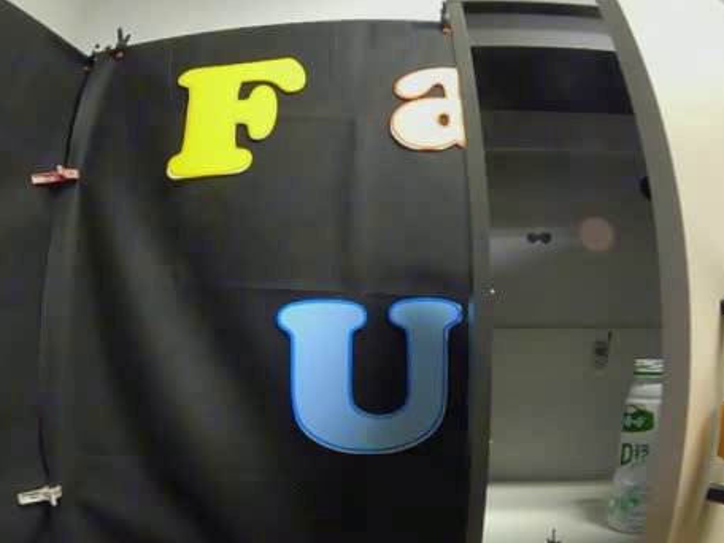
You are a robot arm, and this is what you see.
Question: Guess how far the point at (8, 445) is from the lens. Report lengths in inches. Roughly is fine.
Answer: 28

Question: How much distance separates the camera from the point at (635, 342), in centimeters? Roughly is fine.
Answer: 63

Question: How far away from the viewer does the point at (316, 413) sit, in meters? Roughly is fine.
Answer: 0.84

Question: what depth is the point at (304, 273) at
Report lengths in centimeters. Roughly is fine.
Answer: 89

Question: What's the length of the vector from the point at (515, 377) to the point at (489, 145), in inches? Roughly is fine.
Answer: 15

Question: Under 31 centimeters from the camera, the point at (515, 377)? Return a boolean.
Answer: false

